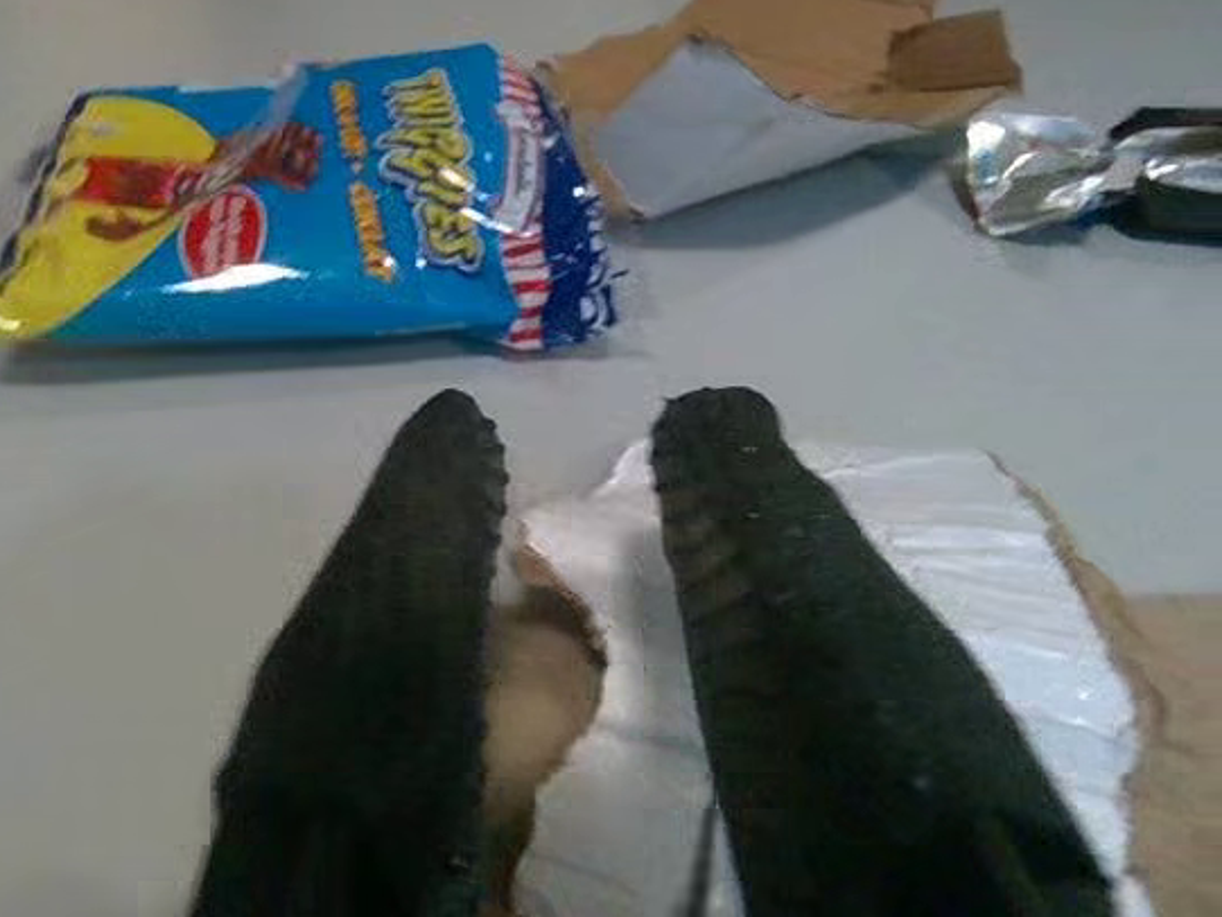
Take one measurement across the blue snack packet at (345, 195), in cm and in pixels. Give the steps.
Actual size ≈ 14.0 cm
Edge pixels: (32, 191), (599, 200)
Apparent size = √((599 - 32)² + (200 - 191)²) = 567 px
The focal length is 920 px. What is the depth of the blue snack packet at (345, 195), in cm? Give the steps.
Distance from the camera = focal length · actual size / apparent size = 920 · 14.0 / 567 = 22.7 cm
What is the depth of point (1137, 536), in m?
0.168
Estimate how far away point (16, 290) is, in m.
0.193
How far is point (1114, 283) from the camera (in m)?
0.238
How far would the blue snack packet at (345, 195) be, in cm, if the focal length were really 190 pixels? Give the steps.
Distance from the camera = focal length · actual size / apparent size = 190 · 14.0 / 567 = 4.7 cm
